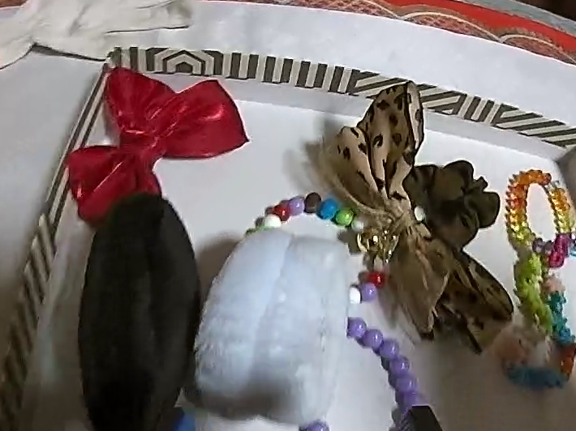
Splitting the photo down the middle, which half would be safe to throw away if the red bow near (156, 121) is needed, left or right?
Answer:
Right
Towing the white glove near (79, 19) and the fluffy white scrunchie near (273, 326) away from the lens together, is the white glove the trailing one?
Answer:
No
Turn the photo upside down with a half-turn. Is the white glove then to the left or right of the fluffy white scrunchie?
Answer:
Right
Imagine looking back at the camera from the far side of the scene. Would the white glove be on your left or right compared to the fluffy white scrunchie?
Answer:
Right
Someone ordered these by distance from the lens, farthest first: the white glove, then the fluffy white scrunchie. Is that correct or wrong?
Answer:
Correct
